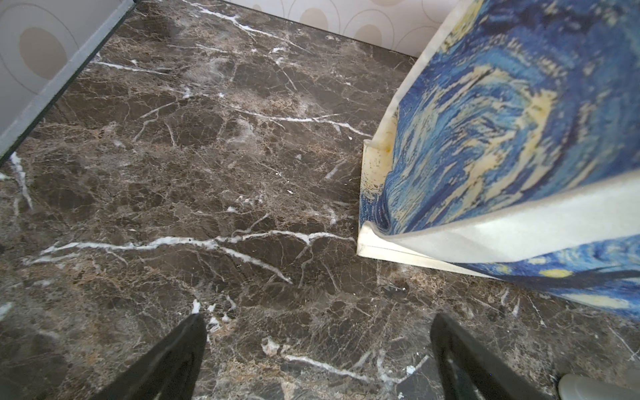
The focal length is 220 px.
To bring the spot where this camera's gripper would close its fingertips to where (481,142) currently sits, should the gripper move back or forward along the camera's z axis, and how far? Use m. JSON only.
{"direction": "forward", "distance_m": 0.033}

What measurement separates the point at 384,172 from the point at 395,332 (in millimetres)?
166

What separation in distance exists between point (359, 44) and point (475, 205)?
1.322 ft

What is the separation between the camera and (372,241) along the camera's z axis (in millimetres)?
253

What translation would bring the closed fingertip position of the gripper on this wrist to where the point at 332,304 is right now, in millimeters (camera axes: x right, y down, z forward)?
(16, 50, 135)

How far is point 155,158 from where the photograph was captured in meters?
0.257

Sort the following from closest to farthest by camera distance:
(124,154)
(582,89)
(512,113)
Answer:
(582,89) < (512,113) < (124,154)

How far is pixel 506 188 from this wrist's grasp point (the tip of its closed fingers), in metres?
0.107

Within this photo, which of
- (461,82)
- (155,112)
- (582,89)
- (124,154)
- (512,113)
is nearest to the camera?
(582,89)

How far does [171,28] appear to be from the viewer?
1.133 ft

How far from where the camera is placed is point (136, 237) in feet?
0.726

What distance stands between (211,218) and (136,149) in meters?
0.119

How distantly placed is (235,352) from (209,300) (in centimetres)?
5.0

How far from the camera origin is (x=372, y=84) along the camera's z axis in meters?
0.378

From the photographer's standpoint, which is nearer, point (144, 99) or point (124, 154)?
point (124, 154)

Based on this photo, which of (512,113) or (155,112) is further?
(155,112)

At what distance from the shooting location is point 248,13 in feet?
1.292

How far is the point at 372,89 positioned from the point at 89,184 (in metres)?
0.391

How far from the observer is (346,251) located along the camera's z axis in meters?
0.254

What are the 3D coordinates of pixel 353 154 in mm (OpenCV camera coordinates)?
(50, -59, 312)

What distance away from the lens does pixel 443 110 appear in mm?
162

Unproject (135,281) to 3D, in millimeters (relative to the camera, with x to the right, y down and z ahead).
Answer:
(-168, 71, 207)

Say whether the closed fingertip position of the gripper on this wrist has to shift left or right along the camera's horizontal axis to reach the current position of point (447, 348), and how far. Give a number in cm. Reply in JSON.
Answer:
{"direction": "right", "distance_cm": 4.9}

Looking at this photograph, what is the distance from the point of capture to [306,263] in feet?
0.793

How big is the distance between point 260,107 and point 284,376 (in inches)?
11.69

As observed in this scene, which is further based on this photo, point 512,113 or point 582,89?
point 512,113

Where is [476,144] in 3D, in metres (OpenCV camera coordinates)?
(0.094, -0.030, 0.132)
